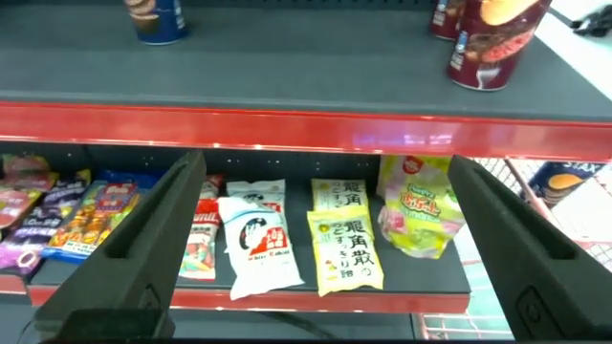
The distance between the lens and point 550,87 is 345 mm.
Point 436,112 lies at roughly 310 mm from the camera.
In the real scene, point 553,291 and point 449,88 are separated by 312 mm, point to point.
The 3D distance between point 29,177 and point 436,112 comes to 939 mm.
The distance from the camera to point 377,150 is 319 mm.
